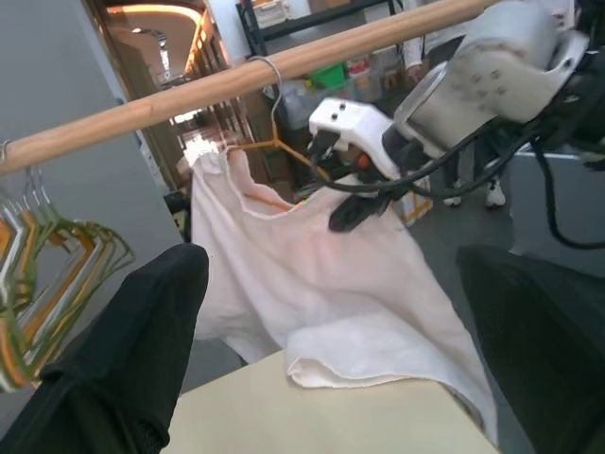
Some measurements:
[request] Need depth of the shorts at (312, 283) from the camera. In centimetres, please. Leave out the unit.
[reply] 47.3
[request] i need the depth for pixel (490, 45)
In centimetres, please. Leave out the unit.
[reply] 23.5
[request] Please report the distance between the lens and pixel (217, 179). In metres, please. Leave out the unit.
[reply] 0.456
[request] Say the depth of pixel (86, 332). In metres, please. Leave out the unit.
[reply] 0.063
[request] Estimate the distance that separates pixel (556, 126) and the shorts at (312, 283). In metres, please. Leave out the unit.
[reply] 0.305
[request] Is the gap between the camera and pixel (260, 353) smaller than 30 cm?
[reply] no
